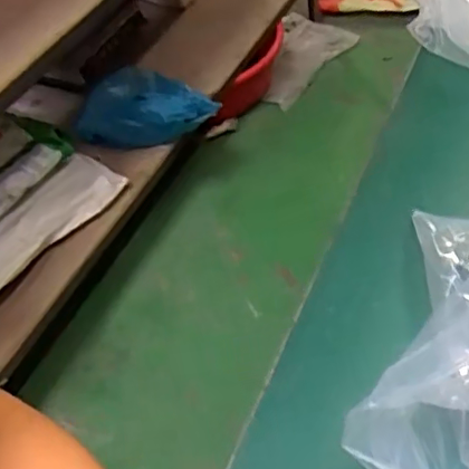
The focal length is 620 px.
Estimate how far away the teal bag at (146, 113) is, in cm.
129.9
